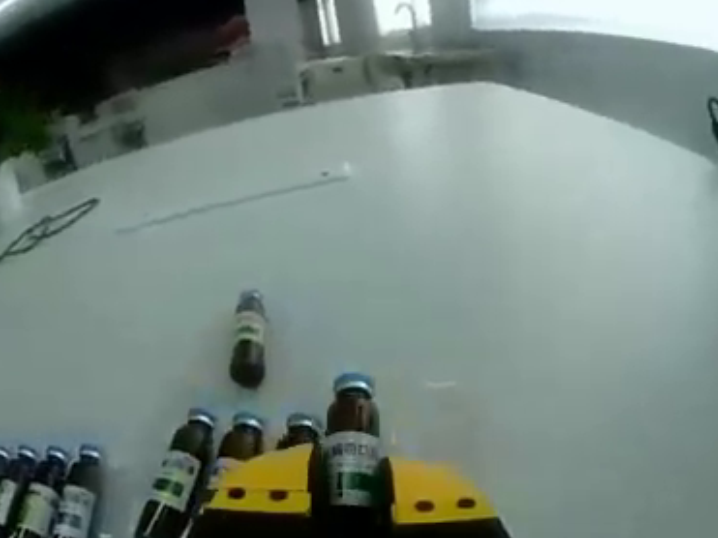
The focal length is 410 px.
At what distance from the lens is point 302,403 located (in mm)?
186

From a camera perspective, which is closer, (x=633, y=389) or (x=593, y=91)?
(x=633, y=389)

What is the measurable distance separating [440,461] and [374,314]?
4.07 inches

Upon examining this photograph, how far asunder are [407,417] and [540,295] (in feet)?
0.365

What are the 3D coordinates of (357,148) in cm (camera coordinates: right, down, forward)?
(-0.3, -16.5, 54.2)

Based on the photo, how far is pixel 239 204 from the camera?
0.431 m

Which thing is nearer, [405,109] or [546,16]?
[405,109]

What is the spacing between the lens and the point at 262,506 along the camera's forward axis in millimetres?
76

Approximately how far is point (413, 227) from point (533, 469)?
0.217m

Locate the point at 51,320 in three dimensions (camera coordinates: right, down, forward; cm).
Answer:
(-27.4, 4.8, 28.7)

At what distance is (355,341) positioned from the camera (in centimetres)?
21.7

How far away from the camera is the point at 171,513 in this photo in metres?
0.109

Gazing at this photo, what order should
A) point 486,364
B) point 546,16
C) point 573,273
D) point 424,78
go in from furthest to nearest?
point 424,78, point 546,16, point 573,273, point 486,364

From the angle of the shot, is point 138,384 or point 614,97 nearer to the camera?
point 138,384

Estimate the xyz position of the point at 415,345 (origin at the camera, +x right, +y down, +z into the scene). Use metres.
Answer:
(0.029, 0.040, 0.208)

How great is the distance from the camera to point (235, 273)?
30.1cm

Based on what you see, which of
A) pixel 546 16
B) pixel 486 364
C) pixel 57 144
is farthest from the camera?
pixel 57 144

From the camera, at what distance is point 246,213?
1.320 ft

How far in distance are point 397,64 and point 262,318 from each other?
6.950ft

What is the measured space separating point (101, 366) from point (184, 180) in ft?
1.320

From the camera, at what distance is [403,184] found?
39.7 centimetres

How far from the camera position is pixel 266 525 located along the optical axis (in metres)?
0.070

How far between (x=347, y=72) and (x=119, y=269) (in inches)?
100.40
